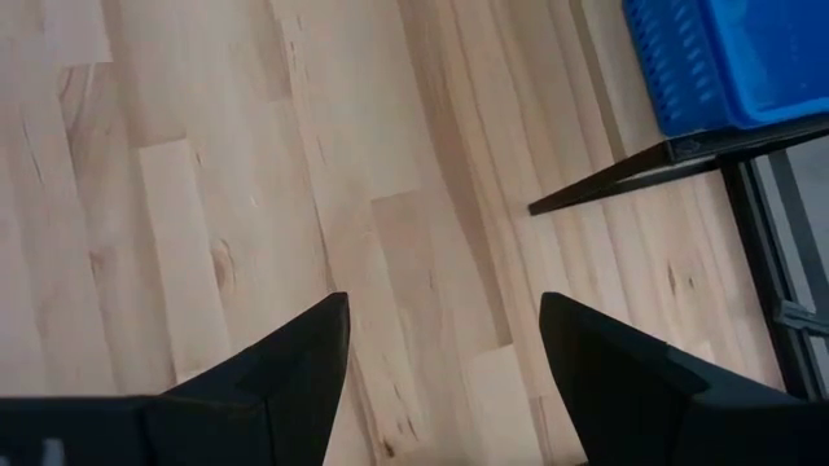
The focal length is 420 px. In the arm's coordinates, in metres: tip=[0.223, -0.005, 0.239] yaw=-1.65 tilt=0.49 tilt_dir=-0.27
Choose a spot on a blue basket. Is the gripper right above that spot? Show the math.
Blue basket: pixel (732, 52)
Going straight down, the gripper lands at: (394, 295)
Gap right in the image: about 0.131 m
Gap up in the image: about 0.105 m
Image right, in the arm's axes = (cos(yaw), sin(yaw)) = (cos(-1.65), sin(-1.65)) = (-0.079, -0.997)
Image up, in the arm's axes = (-sin(yaw), cos(yaw)) = (0.997, -0.079)
Move = gap right * image right + gap up * image up = 0.131 * (-0.079, -0.997) + 0.105 * (0.997, -0.079) = (0.094, -0.139) m
Target = tip + move = (0.223, -0.005) + (0.094, -0.139) = (0.317, -0.144) m
Length of the move = sqrt(0.094^2 + (-0.139)^2) = 0.168 m
Lined up (within 0.02 m)? 0.168 >= 0.02, so no
